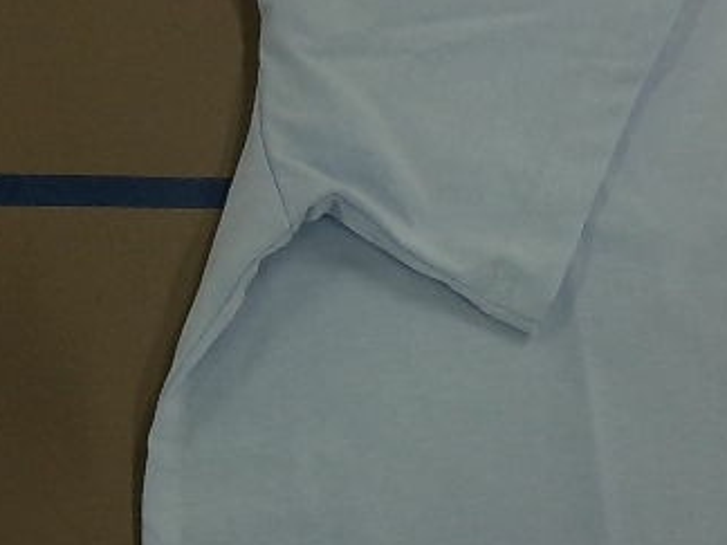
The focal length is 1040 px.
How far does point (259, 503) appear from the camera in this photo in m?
0.30

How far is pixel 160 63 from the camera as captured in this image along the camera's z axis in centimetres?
32.9

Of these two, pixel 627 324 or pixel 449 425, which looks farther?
pixel 627 324

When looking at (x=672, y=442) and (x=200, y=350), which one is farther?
(x=672, y=442)

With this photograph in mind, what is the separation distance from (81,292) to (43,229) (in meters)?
0.02

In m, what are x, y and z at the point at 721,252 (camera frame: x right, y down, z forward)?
(0.120, -0.007, 0.357)

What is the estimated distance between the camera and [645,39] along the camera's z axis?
0.37m

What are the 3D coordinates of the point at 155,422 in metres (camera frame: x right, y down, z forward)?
(-0.060, 0.043, 0.299)

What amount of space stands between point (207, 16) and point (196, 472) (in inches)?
5.75

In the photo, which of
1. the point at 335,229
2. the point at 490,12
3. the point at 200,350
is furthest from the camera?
the point at 490,12

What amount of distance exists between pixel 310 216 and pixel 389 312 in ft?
0.13

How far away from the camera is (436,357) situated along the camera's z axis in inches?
12.73

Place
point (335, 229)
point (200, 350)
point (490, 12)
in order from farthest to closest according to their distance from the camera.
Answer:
point (490, 12) > point (335, 229) > point (200, 350)

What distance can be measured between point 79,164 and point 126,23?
0.05 metres

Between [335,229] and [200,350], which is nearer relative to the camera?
[200,350]

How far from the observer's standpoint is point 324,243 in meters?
0.32

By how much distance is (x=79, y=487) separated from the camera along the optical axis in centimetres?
29.1

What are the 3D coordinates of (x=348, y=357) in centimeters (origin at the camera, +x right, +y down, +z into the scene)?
(-0.5, 2.6, 31.7)

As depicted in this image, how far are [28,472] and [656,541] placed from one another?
188mm

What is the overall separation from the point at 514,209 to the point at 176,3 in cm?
12.9

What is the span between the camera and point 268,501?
0.990 ft

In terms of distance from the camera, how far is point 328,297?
0.32 metres

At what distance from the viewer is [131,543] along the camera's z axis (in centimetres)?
29.3
